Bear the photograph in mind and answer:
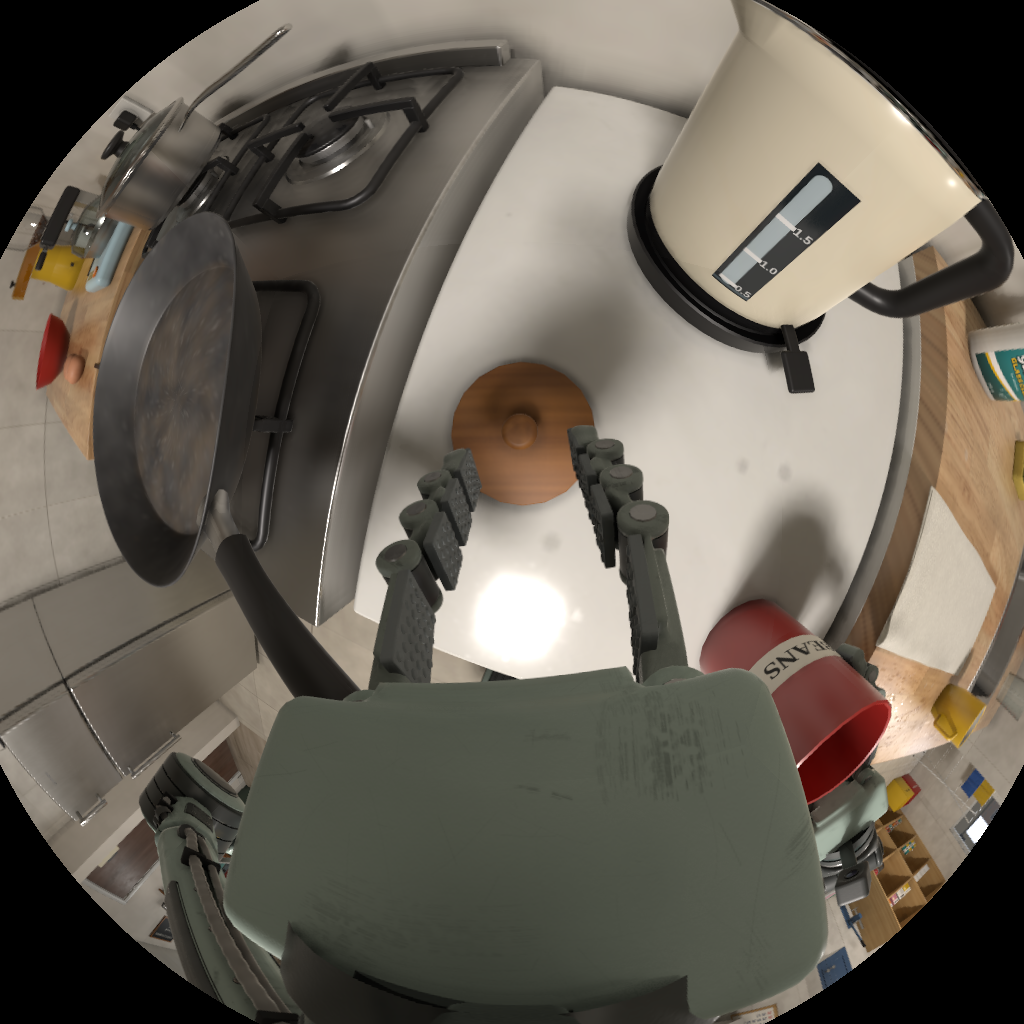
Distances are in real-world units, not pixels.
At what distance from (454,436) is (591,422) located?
0.09 metres

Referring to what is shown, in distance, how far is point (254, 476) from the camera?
223mm

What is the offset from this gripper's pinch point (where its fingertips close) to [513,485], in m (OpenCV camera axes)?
(-0.004, -0.002, 0.077)

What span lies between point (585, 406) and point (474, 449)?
78 mm

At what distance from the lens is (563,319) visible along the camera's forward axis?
0.700 feet

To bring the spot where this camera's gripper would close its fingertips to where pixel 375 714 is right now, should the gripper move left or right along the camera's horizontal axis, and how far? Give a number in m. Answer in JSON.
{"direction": "left", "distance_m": 0.025}

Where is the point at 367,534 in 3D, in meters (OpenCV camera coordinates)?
(-0.116, 0.018, 0.260)

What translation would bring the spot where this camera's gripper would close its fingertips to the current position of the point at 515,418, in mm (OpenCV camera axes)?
(-3, -40, 50)

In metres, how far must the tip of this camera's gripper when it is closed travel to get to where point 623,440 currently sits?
0.11

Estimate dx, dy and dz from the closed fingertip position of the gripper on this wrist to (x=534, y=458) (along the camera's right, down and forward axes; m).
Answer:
(0.010, -0.019, 0.072)

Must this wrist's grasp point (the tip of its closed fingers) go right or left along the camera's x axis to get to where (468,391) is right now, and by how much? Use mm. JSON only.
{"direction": "left", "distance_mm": 33}

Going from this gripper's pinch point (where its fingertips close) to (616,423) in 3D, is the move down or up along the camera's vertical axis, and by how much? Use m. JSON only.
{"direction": "up", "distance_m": 0.045}

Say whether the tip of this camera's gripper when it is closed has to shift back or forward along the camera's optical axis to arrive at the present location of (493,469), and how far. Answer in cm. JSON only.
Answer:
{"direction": "forward", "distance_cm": 7.7}

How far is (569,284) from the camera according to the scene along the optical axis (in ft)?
0.68

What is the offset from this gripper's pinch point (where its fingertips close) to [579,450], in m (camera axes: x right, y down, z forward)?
(0.023, -0.010, -0.013)

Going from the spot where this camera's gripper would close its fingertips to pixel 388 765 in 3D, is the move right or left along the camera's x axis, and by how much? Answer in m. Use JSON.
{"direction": "left", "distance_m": 0.021}

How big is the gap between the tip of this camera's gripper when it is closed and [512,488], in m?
0.08

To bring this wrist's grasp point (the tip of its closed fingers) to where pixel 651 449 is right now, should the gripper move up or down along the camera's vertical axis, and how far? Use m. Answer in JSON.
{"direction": "up", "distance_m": 0.028}

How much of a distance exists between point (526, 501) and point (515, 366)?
0.09m

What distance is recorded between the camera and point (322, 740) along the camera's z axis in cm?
3.9
